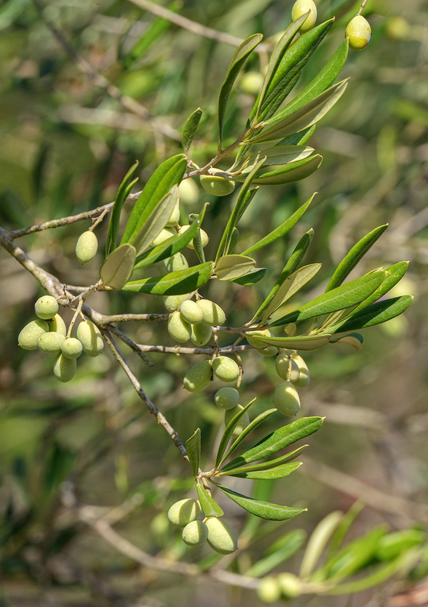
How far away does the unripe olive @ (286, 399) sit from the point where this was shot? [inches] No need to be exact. The unripe olive @ (286, 399) sits about 17 in away.
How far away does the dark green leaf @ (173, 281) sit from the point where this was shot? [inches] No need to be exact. The dark green leaf @ (173, 281) sits about 15 in away.
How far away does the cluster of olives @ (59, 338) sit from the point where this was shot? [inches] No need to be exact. The cluster of olives @ (59, 338) sits about 16 in away.
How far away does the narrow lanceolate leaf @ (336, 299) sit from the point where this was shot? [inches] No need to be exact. The narrow lanceolate leaf @ (336, 299) sits about 16 in away.
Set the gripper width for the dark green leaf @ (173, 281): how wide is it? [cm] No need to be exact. That'd be about 1 cm.
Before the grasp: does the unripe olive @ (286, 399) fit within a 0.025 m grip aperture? yes
